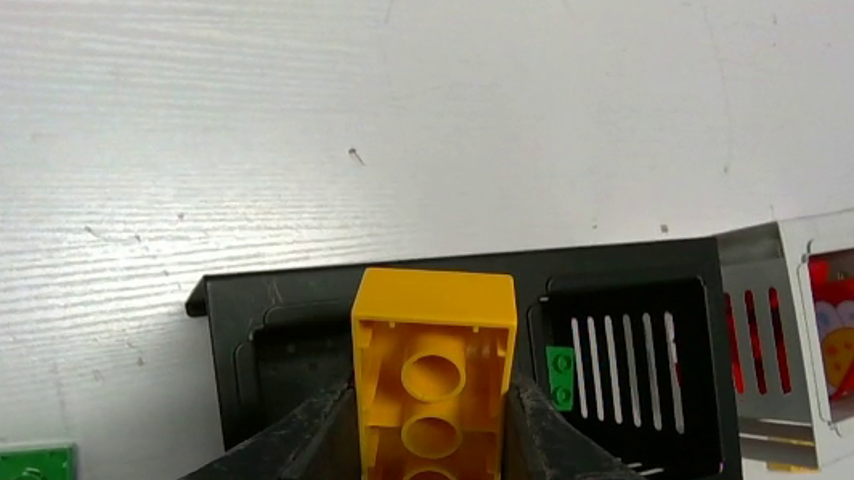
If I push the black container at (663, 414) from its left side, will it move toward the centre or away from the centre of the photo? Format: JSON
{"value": "away from the centre"}
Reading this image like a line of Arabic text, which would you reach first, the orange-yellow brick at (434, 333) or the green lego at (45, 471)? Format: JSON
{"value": "the orange-yellow brick"}
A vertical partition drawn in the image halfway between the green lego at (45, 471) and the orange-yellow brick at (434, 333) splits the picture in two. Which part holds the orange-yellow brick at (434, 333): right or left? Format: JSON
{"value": "right"}
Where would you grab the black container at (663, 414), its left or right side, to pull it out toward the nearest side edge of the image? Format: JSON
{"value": "right"}
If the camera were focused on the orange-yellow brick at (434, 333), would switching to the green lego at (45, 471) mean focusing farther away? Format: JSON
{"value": "yes"}
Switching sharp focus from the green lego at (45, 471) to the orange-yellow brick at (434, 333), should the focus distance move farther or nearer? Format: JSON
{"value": "nearer"}
